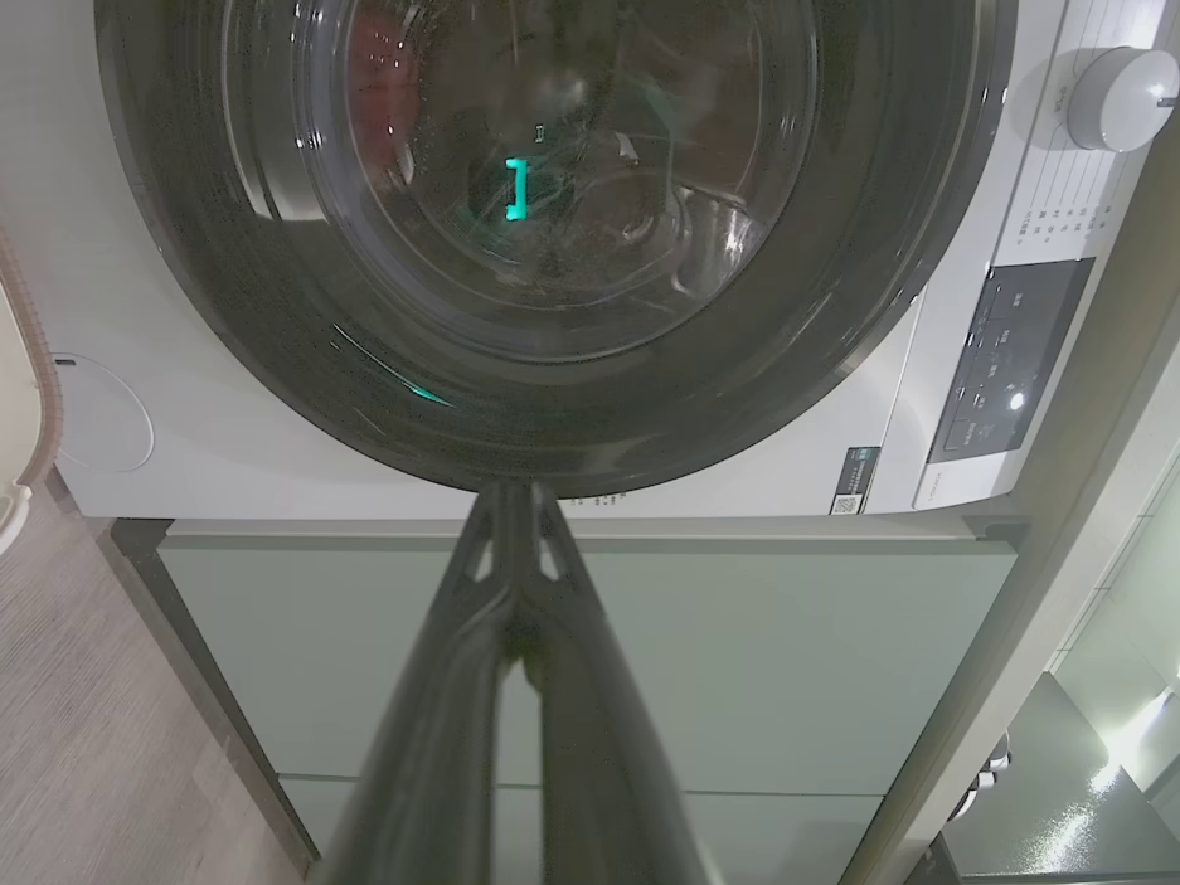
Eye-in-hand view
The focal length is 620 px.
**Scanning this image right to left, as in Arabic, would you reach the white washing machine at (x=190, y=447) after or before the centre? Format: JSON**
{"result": "after"}

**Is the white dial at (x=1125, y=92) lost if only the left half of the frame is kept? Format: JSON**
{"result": "yes"}

